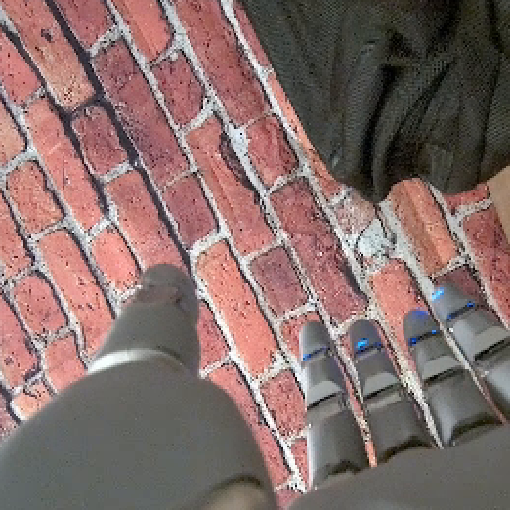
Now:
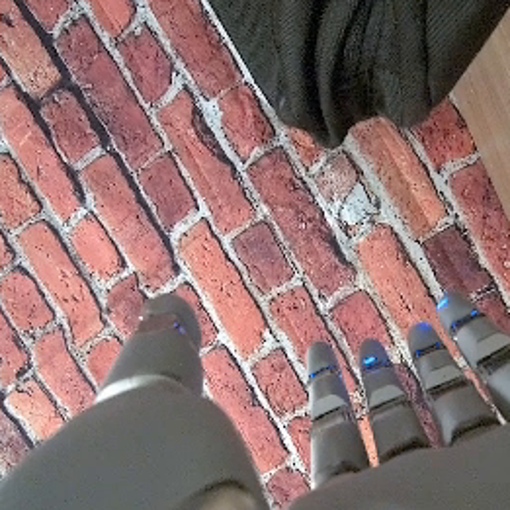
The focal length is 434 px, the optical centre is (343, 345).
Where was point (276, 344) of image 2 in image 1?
[285, 366]
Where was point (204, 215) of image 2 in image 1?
[224, 236]
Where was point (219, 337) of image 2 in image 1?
[230, 354]
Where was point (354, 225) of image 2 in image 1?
[369, 257]
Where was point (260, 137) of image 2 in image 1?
[284, 167]
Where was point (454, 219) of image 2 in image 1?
[465, 260]
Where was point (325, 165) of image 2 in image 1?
[345, 198]
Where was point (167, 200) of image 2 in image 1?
[189, 218]
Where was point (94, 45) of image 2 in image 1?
[130, 67]
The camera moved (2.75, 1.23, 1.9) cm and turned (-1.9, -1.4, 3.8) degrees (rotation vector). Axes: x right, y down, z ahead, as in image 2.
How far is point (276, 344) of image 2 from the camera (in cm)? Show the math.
Match in image 1: (285, 366)
Lens distortion: small
Without the rotation = (285, 366) rotated by (1.9, 1.4, -3.8) degrees = (297, 355)
Disparity in x = 297 − 276 = 21 px
Pixels from centre = 297 − 343 = -46 px
Depth = (focal length × move right − pixels from centre × move ahead) / disparity = (434 × 2.75 − (-46) × 1.9) / 21 = (1193.5 − (-87.4)) / 21 = 1280.9 / 21 = 61.0 cm
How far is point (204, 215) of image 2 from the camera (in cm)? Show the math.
Match in image 1: (224, 236)
Lens distortion: small, but non-square pixels can throw off triangulation
Estimated depth ≈ 59.1 cm
